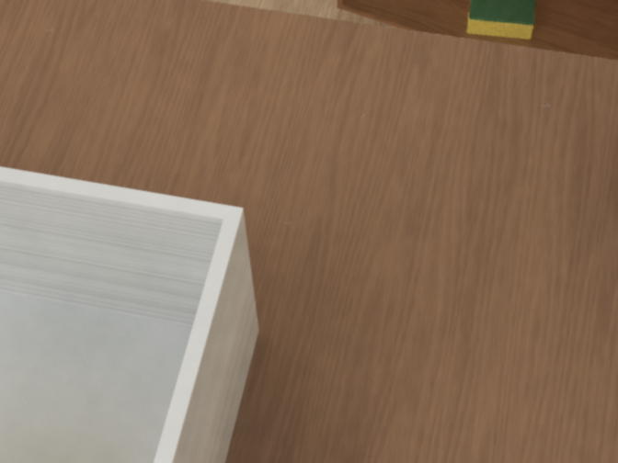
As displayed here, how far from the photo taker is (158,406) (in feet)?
1.908

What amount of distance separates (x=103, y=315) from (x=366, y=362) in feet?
0.451

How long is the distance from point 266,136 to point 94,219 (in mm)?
167

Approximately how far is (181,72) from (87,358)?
18.9 centimetres

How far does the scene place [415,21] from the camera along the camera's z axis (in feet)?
6.164

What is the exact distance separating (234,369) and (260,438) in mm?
46

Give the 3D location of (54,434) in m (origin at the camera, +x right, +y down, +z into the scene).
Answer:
(-0.125, 0.100, 0.575)

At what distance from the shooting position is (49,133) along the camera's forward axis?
0.670m

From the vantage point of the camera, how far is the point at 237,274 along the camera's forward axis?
1.693ft

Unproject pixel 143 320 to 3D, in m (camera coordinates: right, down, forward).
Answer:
(-0.085, 0.046, 0.606)

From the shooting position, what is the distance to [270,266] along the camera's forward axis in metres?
0.624

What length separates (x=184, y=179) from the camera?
0.653m

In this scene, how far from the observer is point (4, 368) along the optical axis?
59.3cm

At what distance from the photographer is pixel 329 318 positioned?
60.8cm

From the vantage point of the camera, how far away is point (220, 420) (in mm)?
536

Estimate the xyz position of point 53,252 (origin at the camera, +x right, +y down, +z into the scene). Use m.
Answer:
(-0.122, 0.010, 0.561)
